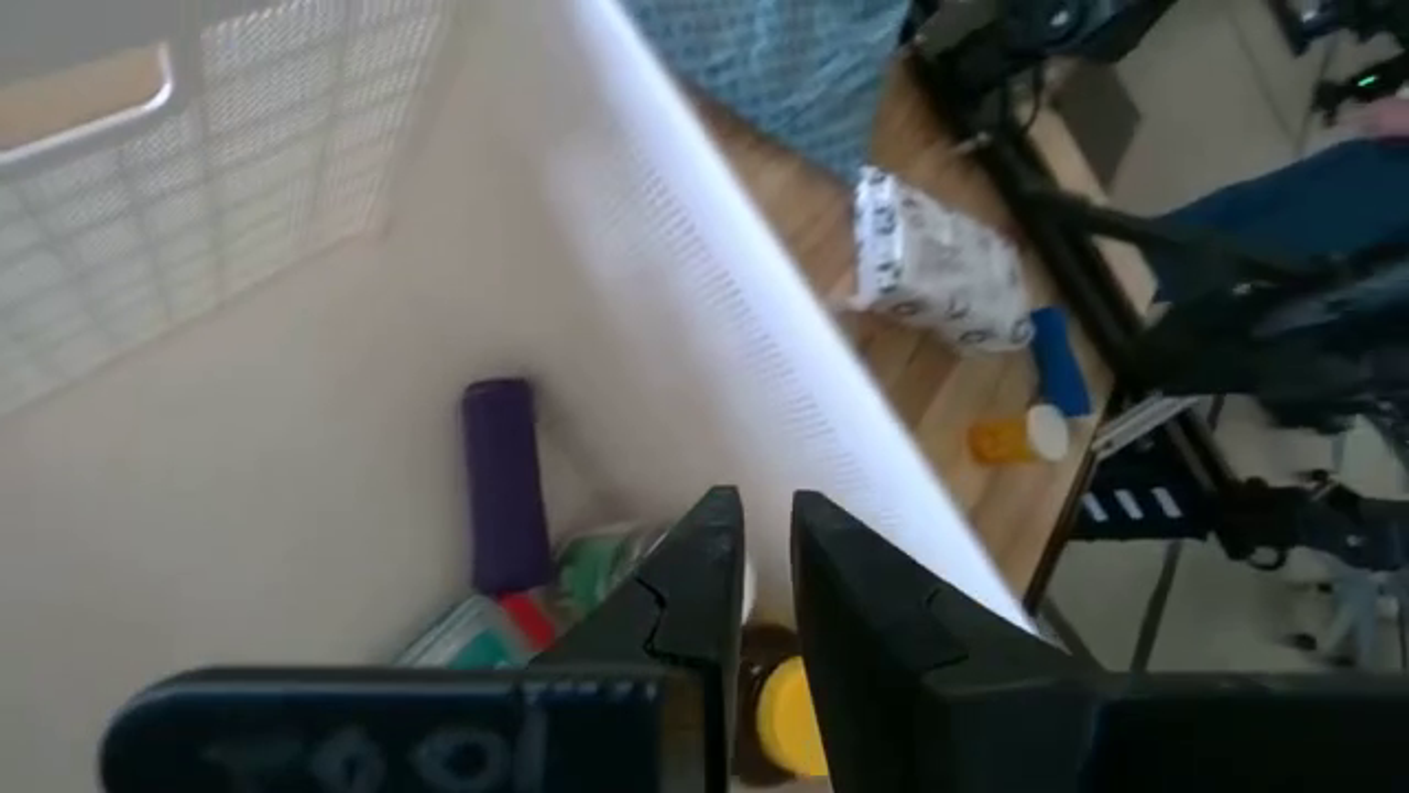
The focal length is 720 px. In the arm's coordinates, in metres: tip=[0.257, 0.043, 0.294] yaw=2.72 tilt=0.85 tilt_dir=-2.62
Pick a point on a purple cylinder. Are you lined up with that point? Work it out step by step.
Purple cylinder: pixel (496, 406)
Going straight down, the gripper lands at: (394, 594)
Gap right in the picture ≈ 0.031 m
Gap up in the picture ≈ 0.092 m
Picture right, in the arm's axes = (cos(yaw), sin(yaw)) = (cos(2.72), sin(2.72)) = (-0.912, 0.409)
Picture up, in the arm's axes = (-sin(yaw), cos(yaw)) = (-0.409, -0.912)
Move = gap right * picture right + gap up * picture up = 0.031 * (-0.912, 0.409) + 0.092 * (-0.409, -0.912) = (-0.066, -0.071) m
Target = tip + move = (0.257, 0.043) + (-0.066, -0.071) = (0.191, -0.028) m
Length of the move = sqrt((-0.066)^2 + (-0.071)^2) = 0.097 m
Lined up (within 0.02 m)? 0.097 >= 0.02, so no
